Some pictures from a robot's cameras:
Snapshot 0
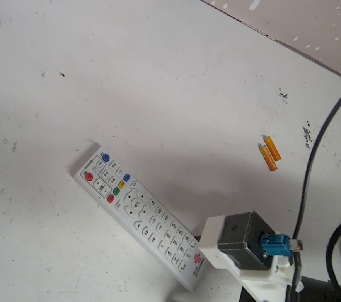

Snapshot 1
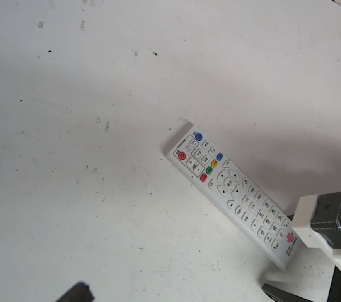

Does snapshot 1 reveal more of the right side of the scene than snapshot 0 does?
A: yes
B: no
B
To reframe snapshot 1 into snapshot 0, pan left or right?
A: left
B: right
B
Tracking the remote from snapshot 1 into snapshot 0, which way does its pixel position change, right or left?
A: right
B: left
B
